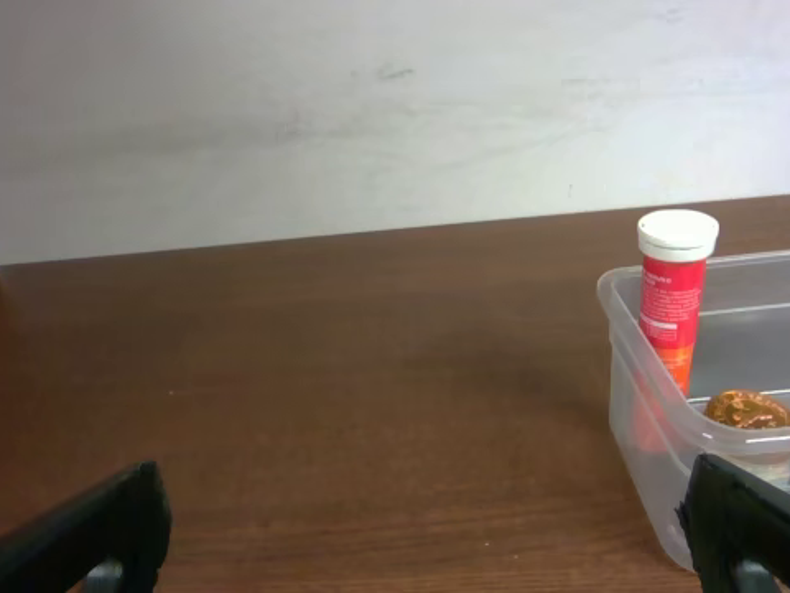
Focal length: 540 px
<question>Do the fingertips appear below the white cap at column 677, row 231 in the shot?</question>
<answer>Yes.</answer>
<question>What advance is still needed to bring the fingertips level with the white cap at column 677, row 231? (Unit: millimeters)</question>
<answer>160 millimeters or so.</answer>
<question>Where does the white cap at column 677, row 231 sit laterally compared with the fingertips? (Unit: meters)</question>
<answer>For the white cap at column 677, row 231: 0.113 meters right.</answer>
